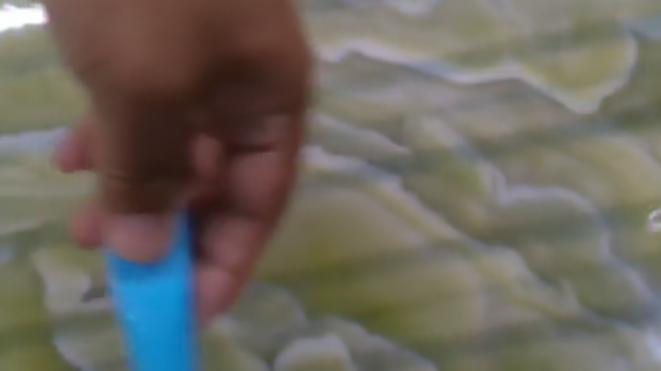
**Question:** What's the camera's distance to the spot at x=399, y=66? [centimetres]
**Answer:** about 38.5 centimetres

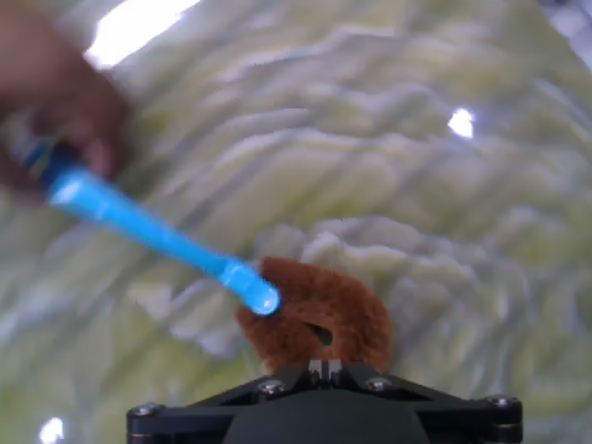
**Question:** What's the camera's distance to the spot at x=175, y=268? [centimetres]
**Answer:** about 37.5 centimetres

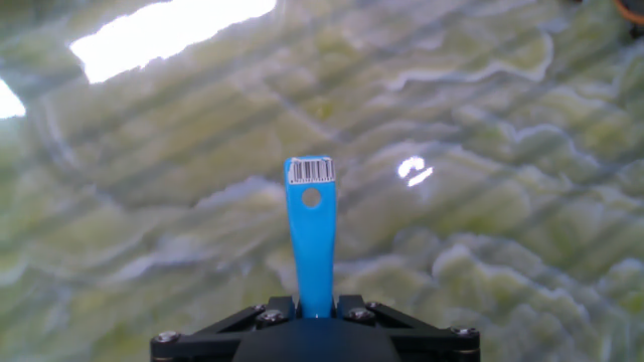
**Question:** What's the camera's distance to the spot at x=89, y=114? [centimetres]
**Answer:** about 28.5 centimetres

